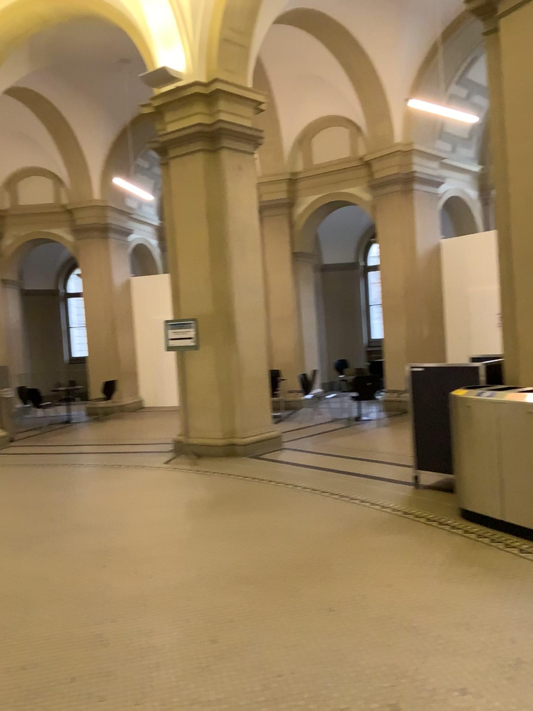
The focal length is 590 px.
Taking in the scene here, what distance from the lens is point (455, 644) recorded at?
284 cm

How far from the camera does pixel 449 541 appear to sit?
4.14 m

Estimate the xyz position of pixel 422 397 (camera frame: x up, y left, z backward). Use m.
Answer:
(-0.37, -1.30, -4.98)

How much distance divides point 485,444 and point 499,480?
273 millimetres

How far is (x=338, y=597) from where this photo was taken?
340 cm

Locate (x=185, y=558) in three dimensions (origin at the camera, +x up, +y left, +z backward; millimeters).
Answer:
(-1433, 571, -4145)

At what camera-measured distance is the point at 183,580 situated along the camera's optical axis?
12.4 feet

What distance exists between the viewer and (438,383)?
486 cm

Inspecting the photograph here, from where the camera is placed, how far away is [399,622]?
308 cm

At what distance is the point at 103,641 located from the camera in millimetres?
3088

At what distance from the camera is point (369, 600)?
3.34m

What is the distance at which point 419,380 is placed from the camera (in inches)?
195

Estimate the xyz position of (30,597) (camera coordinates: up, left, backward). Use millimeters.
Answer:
(-1516, 1475, -3686)

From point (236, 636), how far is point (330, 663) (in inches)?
21.4
